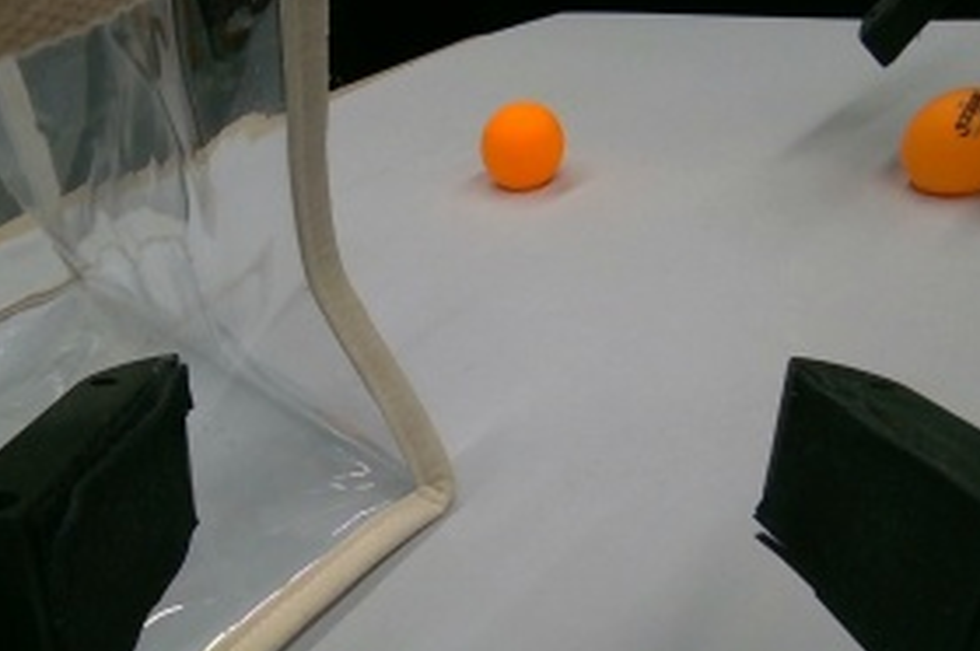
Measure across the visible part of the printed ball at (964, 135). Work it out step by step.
True size ≈ 4.0 cm
Edge pixels: (964, 89), (964, 194)
Size in pixels = 194 − 89 = 105 px
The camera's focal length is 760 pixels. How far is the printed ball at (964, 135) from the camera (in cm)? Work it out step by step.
Distance from the camera = focal length × true size / size in pixels = 760 × 4.0 / 105 = 29.0 cm
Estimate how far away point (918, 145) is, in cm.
29.9
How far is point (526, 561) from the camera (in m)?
0.185
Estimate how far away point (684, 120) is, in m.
0.423
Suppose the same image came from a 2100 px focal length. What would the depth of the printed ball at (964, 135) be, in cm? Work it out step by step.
Distance from the camera = focal length × true size / size in pixels = 2100 × 4.0 / 105 = 80.0 cm
